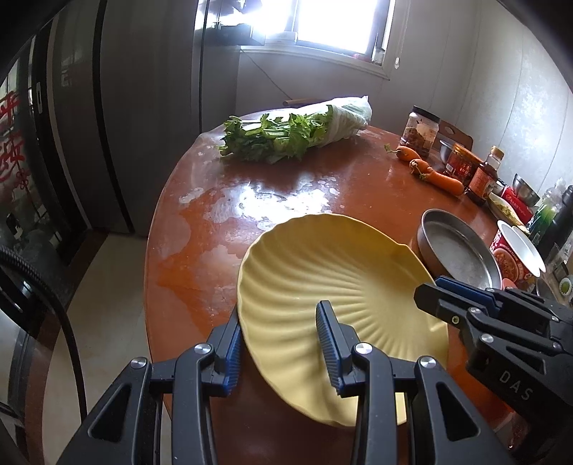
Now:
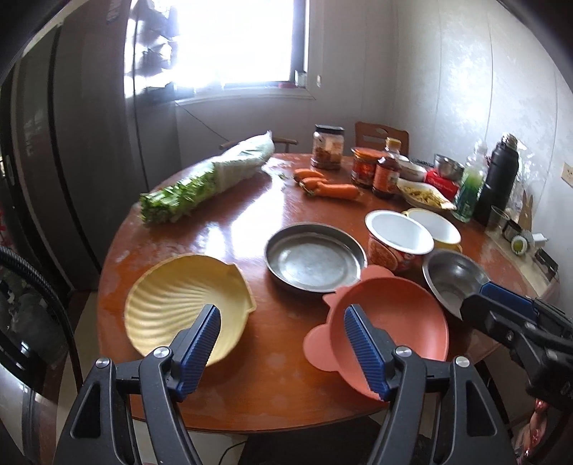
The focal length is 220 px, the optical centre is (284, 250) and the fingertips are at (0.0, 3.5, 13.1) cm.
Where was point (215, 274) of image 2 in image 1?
[373, 253]
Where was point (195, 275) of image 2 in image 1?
[347, 247]
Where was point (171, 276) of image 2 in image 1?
[313, 238]
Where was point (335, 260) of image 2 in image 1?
[471, 263]
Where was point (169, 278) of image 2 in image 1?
[311, 241]
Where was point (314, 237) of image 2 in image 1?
[449, 230]
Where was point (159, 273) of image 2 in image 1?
[296, 230]
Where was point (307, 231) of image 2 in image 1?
[443, 222]
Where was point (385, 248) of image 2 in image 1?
[514, 263]
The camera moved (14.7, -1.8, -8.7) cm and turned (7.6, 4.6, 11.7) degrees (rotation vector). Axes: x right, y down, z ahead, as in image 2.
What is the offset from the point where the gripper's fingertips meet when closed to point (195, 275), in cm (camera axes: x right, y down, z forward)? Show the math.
Same point in image 1: (347, 247)
Lens distortion: small
Without the rotation = (347, 247) rotated by (-7.6, -4.6, -11.7) degrees = (330, 265)
Parallax in x = 330 − 195 = 135 px
Pixels from centre = 330 − 284 = 46 px
Depth = (focal length × move right − pixels from centre × move ahead) / parallax = (220 × 14.7 − 46 × (-8.7)) / 135 = (3234 − (-400.2)) / 135 = 3634.2 / 135 = 26.9 cm
Right of the camera ≈ -11.6 cm
Down from the camera ≈ 3.4 cm
From the fingertips = (right, down, depth) − fingertips = (-11.6, 3.4, 26.9) − (0.0, 3.5, 13.1) = (-11.6, -0.1, 13.8) cm
Is that point where the fingertips would close? no
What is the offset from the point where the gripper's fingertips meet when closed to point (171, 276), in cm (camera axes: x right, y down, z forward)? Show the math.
Same point in image 1: (313, 238)
Lens distortion: too large to triangulate
Depth ≈ 24.9 cm
Right of the camera ≈ -14.3 cm
Down from the camera ≈ 3.3 cm
From the fingertips = (right, down, depth) − fingertips = (-14.3, 3.3, 24.9) − (0.0, 3.5, 13.1) = (-14.3, -0.2, 11.8) cm
Is that point where the fingertips would close? no
